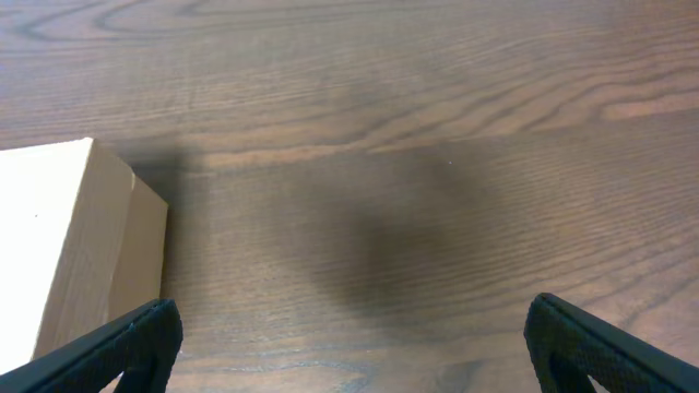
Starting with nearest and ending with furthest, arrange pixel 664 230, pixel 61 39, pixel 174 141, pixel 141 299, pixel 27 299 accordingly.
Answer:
pixel 27 299
pixel 141 299
pixel 664 230
pixel 174 141
pixel 61 39

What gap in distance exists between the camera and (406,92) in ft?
1.170

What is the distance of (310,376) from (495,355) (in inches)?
5.04

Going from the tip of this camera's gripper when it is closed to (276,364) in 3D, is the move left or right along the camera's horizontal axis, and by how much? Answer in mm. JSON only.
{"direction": "left", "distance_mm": 48}

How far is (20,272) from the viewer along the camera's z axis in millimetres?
176

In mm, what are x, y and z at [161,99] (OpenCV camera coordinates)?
(-193, -99, 367)

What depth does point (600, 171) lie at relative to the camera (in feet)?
1.000

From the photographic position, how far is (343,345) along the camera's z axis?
250 millimetres

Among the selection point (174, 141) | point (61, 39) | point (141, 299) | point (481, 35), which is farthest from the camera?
point (61, 39)

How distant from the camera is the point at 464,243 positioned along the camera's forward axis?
0.281m

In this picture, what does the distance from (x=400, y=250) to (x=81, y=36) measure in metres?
0.451

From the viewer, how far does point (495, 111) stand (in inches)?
13.37

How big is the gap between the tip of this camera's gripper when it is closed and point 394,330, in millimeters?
174

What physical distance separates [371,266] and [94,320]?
0.179 m

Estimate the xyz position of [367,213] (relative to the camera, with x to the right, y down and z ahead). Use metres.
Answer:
(0.018, 0.016, 0.297)

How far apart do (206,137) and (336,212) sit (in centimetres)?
15.1

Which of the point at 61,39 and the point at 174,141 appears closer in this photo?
the point at 174,141

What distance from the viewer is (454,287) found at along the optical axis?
0.871ft

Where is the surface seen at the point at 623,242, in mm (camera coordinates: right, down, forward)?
(217, 38, 275)

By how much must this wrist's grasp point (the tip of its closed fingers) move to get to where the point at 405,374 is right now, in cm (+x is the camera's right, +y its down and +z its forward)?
(4.1, 8.8, 14.5)

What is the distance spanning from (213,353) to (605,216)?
0.322m

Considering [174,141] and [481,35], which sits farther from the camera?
[481,35]

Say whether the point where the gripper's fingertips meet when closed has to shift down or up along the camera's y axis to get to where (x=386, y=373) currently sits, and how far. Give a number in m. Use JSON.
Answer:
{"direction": "down", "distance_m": 0.088}

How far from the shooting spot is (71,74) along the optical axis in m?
0.390

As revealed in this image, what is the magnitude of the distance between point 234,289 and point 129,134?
0.199m

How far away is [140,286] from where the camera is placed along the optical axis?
0.803ft

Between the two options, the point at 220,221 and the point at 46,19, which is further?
the point at 46,19
